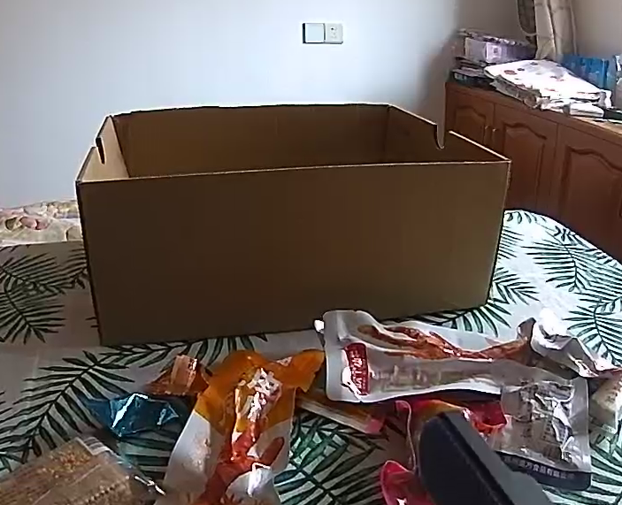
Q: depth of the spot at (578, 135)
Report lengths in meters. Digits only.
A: 1.594
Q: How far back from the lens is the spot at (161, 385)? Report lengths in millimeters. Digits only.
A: 284
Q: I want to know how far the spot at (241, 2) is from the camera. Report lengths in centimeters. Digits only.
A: 196.3
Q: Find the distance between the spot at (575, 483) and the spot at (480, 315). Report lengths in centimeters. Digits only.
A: 18.2
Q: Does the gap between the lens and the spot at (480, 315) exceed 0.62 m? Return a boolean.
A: False
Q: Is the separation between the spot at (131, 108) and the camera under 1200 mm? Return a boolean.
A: False
